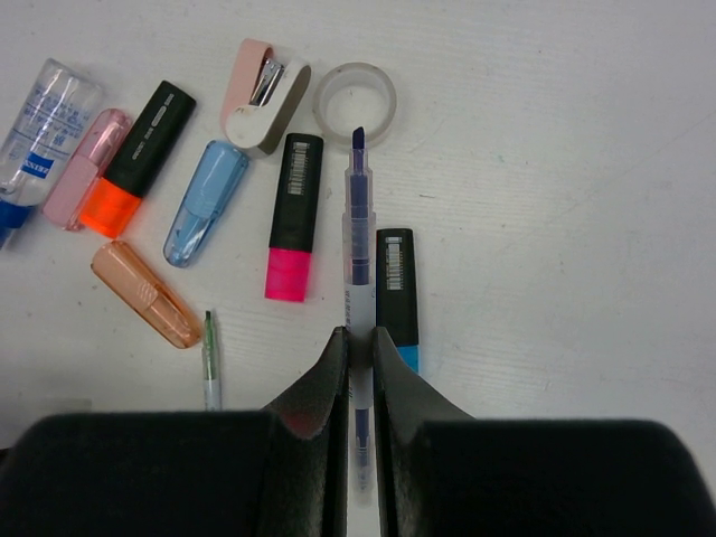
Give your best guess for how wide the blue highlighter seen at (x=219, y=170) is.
around 2.4 cm
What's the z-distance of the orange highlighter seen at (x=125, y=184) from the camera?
around 27.4 cm
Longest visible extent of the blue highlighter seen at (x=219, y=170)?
around 8.4 cm
